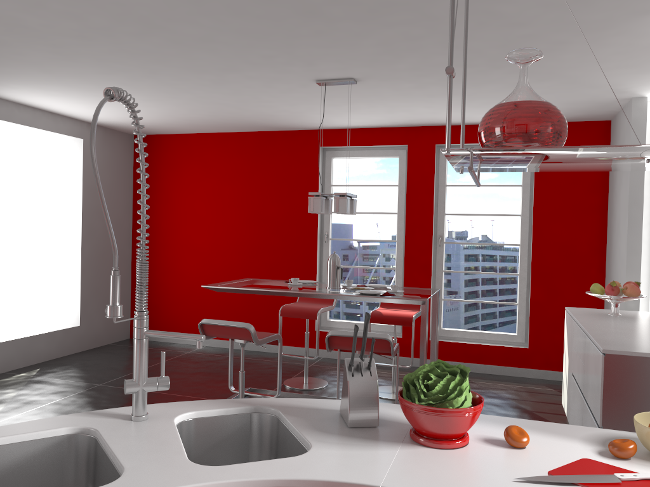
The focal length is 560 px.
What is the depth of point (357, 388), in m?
1.616
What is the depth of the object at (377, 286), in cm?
452.3
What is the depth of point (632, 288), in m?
4.059
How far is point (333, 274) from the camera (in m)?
4.280
